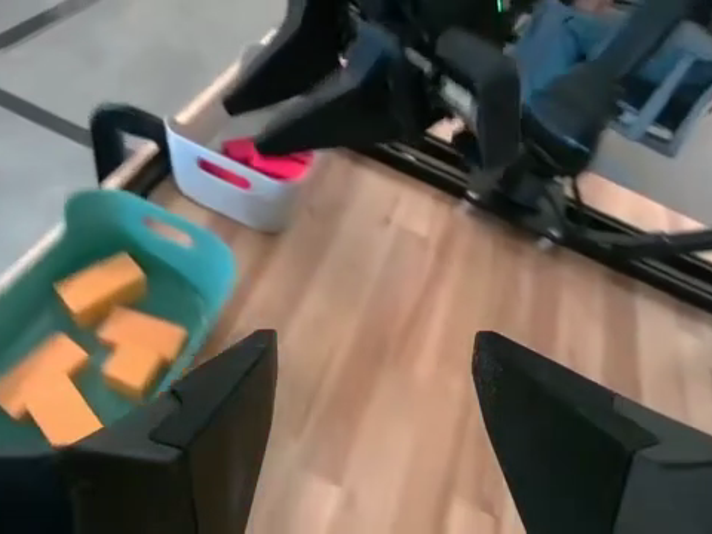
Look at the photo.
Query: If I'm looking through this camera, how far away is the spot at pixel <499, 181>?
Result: 59.5 cm
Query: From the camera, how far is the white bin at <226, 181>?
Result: 44.7 cm
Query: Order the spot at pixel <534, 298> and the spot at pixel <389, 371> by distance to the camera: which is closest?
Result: The spot at pixel <389, 371>
